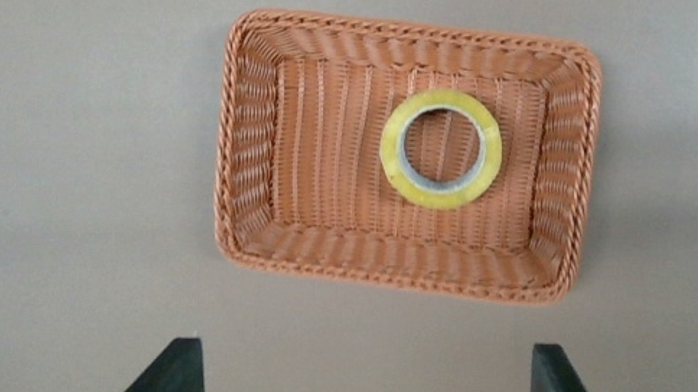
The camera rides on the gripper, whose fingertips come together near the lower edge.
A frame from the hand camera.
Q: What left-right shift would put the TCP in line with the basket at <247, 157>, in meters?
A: That's 0.144 m left.
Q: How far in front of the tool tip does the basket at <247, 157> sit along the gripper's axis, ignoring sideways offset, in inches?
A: Around 15.3 in forward.
